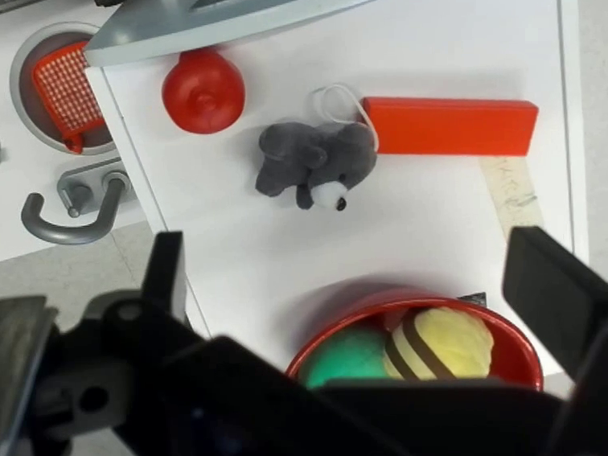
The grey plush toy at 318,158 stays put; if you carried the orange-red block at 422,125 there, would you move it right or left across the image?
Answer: Left
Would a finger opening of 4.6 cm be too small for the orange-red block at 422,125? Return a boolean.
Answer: False
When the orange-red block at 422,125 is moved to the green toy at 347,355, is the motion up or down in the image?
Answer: Down
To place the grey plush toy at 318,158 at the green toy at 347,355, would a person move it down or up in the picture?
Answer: Down
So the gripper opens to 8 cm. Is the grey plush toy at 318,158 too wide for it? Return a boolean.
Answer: False
